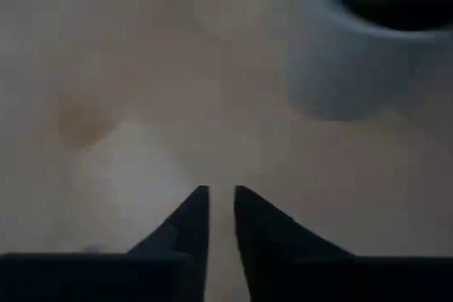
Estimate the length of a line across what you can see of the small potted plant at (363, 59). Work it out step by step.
True size ≈ 8.9 cm
Edges: (288, 59), (437, 59)
Size in pixels = 437 − 288 = 149 px
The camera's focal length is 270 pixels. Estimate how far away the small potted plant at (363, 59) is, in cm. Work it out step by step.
Depth = focal length × true size / size in pixels = 270 × 8.9 / 149 = 16.1 cm
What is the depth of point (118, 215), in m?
0.158
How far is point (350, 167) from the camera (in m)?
0.150
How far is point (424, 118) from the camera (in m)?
0.155
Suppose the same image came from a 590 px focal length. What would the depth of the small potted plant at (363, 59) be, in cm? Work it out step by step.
Depth = focal length × true size / size in pixels = 590 × 8.9 / 149 = 35.2 cm
